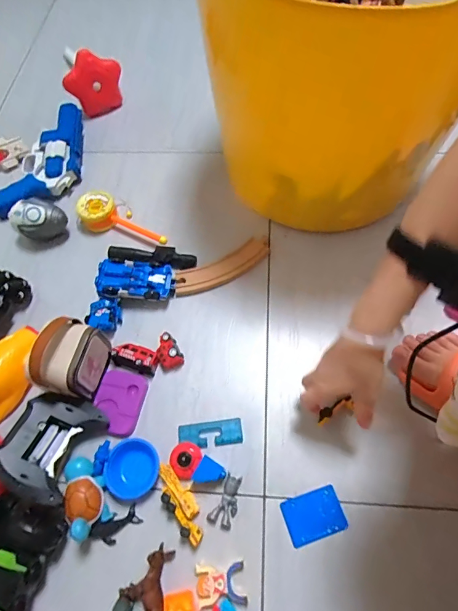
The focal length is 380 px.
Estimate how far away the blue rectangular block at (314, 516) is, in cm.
46.3
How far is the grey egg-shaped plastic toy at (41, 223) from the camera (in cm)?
64.9
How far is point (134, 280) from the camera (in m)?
0.573
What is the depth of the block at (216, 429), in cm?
50.4
